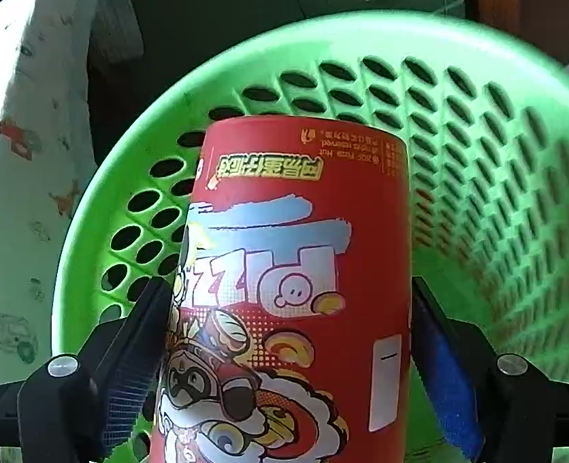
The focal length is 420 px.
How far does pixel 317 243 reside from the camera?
0.084 meters

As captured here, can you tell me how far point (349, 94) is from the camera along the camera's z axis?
23.6cm

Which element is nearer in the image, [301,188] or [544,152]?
[301,188]

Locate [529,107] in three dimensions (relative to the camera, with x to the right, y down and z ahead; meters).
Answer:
(0.117, -0.055, 0.167)

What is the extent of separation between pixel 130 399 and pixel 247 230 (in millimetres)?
46

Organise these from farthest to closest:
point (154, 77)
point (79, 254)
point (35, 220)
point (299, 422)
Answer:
point (154, 77) > point (35, 220) > point (79, 254) > point (299, 422)

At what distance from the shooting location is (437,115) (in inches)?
8.83

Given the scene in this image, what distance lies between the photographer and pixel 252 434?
79 millimetres

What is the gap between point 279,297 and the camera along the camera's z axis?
82mm

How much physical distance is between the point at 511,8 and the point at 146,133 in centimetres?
88.5

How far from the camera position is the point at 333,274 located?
0.084 meters

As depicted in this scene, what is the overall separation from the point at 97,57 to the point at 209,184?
2.006 ft

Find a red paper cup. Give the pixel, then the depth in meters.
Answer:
(286, 327), 0.081 meters

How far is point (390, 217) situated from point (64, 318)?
16.1cm

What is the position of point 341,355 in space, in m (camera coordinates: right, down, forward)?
(0.011, 0.025, 0.083)

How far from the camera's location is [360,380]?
84mm

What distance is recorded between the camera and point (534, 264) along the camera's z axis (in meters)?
0.219

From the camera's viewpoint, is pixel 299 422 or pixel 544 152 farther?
pixel 544 152
